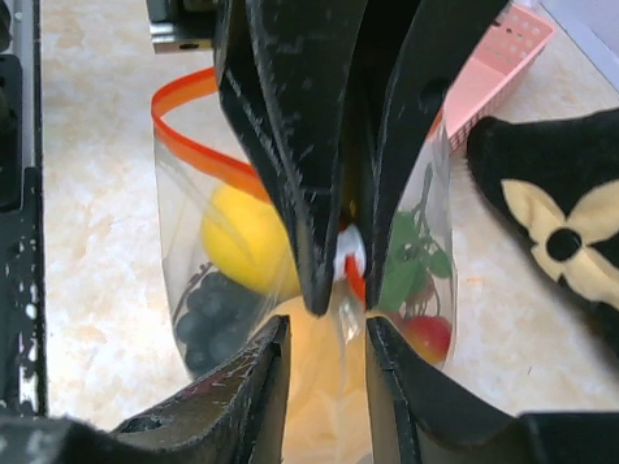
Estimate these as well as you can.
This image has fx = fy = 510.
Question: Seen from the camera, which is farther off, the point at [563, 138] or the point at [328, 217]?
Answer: the point at [563, 138]

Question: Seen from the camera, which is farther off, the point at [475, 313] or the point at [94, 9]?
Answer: the point at [94, 9]

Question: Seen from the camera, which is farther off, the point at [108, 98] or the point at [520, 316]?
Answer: the point at [108, 98]

